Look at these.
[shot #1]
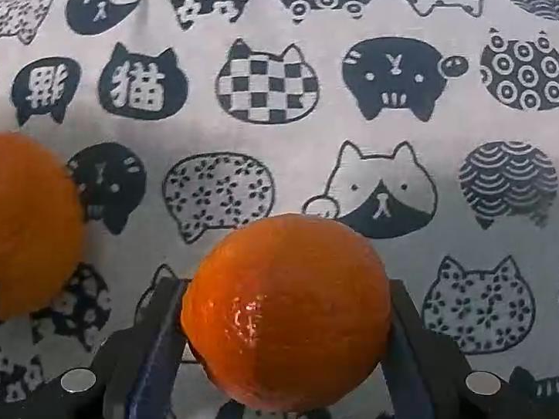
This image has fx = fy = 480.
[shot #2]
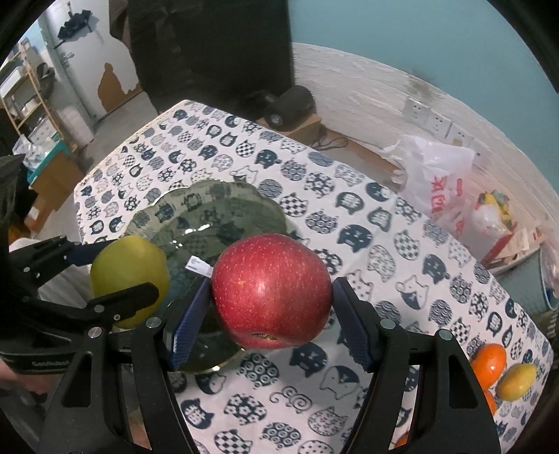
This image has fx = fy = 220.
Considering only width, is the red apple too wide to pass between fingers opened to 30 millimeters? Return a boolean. true
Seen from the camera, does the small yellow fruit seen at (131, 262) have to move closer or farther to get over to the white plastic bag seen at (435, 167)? farther
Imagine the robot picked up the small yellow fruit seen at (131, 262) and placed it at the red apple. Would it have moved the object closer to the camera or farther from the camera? closer
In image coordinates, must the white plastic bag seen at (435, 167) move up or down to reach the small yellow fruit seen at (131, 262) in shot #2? down
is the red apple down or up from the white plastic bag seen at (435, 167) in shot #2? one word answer down
